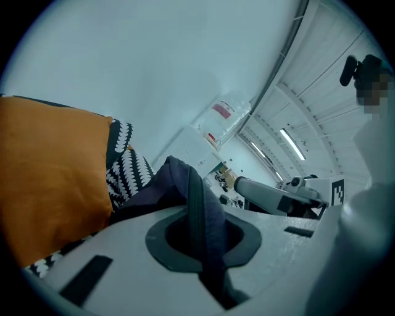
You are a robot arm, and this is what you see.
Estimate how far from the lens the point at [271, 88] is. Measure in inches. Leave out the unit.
57.3

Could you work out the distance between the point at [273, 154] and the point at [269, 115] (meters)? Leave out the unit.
3.040

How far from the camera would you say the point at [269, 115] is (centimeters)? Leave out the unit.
258.2

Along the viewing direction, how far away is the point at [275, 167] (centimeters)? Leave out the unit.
475.2

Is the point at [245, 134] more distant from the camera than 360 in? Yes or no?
No

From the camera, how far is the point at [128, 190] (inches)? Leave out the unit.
12.8

